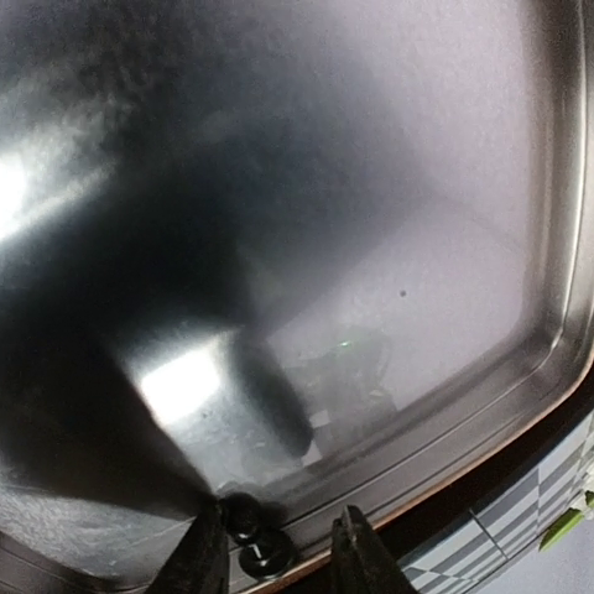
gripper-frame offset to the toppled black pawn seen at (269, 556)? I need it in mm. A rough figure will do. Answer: Left: 3 millimetres, down: 16 millimetres and forward: 0 millimetres
